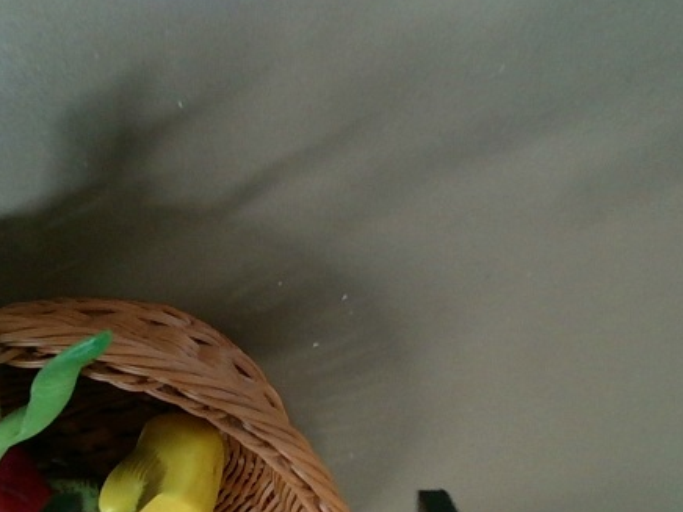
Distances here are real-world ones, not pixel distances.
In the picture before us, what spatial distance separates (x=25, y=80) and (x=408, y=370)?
0.20m

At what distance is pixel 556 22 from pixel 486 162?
52 mm

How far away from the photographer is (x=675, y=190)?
0.25 metres

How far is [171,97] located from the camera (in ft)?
0.70

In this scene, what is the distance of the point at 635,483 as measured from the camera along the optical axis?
34.2 cm

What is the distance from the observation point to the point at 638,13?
212mm

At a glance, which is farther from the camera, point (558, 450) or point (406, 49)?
point (558, 450)

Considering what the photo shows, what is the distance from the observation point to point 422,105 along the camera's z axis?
0.22 meters

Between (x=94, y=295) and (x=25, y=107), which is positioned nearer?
(x=25, y=107)

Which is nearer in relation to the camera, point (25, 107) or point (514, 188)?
point (25, 107)

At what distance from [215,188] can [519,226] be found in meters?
0.12

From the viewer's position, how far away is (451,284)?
264 mm

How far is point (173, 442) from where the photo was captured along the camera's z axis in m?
0.23

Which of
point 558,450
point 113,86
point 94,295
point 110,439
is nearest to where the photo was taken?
point 113,86

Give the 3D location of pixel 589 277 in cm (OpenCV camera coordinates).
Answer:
(10.5, 1.0, 26.7)

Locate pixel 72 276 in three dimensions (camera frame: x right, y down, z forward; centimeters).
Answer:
(-11.3, 0.8, 24.7)

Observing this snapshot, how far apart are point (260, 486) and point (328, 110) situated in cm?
19.3

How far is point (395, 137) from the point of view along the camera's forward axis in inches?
8.98

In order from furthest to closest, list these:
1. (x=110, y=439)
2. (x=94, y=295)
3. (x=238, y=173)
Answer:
(x=110, y=439)
(x=94, y=295)
(x=238, y=173)

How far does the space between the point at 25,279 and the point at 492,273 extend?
0.649 ft

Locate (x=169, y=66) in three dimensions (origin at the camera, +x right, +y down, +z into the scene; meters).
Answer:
(-0.059, -0.066, 0.208)

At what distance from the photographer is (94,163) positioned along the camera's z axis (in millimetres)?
223

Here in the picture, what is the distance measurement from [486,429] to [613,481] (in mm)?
89
